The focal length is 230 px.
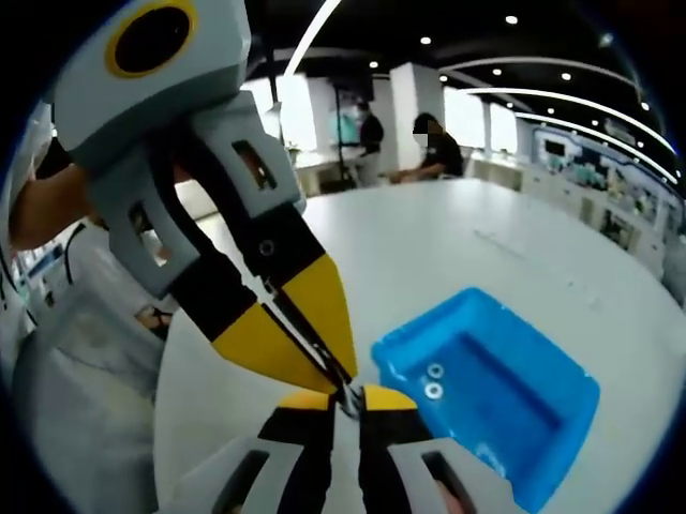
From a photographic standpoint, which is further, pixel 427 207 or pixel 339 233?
pixel 427 207

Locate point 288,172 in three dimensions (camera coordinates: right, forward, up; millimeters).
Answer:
(-21, 74, 37)

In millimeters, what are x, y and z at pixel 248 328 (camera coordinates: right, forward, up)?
(-30, 63, -16)

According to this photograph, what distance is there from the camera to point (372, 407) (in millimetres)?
78

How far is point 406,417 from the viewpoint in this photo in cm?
6.9

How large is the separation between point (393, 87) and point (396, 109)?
17.31 inches

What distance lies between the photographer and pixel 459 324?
0.199 m

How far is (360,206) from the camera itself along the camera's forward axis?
0.590 metres

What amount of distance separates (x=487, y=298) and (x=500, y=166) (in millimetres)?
2930

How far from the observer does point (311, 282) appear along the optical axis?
73 millimetres

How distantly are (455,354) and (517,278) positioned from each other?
0.622 ft

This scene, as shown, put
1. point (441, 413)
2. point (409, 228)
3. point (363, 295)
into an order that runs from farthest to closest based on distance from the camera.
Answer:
point (409, 228), point (363, 295), point (441, 413)

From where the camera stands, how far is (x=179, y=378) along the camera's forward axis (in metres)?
0.184

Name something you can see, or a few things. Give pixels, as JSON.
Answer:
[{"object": "tweezers", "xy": [312, 347]}]

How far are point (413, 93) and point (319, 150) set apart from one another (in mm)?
1793

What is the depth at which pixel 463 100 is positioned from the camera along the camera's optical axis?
3.035 metres

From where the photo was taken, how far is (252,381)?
0.616 feet
